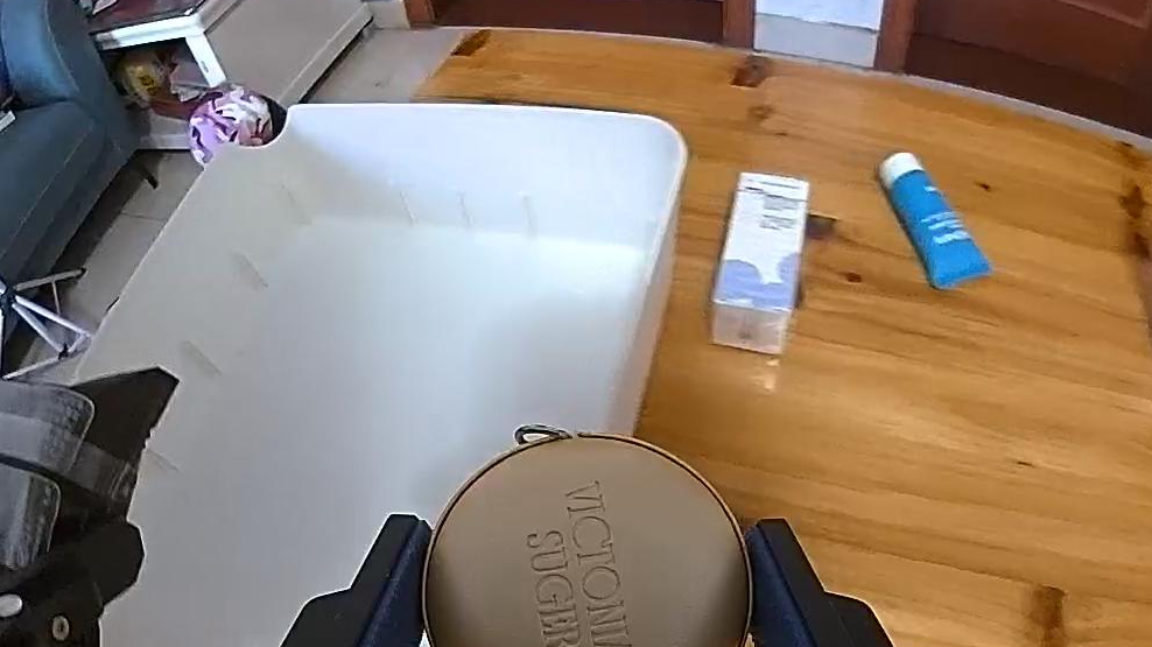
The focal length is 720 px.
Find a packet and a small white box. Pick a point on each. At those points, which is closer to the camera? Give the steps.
Packet: pixel (7, 478), depth: about 12.3 cm
Small white box: pixel (761, 262), depth: about 31.4 cm
Depths: 12.3 < 31.4
Answer: packet
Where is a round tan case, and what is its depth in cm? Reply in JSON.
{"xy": [587, 595], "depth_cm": 10.5}
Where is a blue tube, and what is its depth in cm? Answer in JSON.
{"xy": [934, 236], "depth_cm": 33.7}
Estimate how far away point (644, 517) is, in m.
0.11
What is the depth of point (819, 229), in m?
0.37
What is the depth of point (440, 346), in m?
0.35
